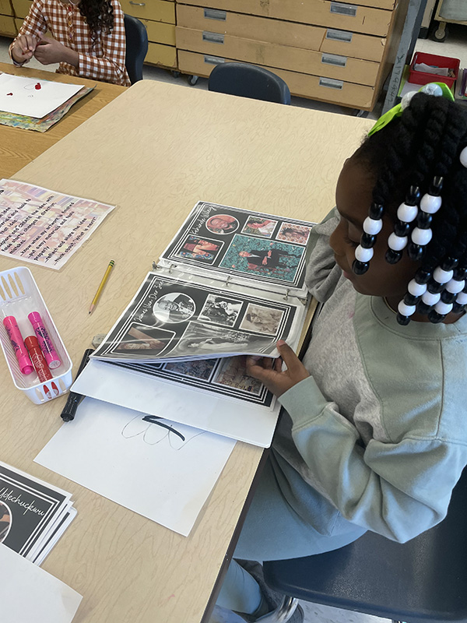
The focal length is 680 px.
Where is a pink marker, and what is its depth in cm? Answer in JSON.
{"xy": [44, 340], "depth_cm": 104.5}
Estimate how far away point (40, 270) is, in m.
1.226
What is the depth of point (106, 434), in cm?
97.2
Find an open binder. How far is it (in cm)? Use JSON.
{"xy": [208, 323], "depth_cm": 110.6}
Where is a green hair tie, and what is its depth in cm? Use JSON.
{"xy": [399, 106], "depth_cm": 88.8}
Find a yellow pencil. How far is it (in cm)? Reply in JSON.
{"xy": [101, 286], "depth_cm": 118.3}
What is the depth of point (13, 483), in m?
0.916
